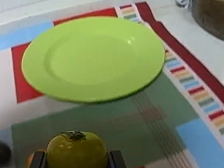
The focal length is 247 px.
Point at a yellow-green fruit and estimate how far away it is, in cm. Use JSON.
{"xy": [77, 156], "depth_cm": 10.6}
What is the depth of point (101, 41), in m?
0.41
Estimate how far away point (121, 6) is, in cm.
46.8
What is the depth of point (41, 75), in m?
0.35
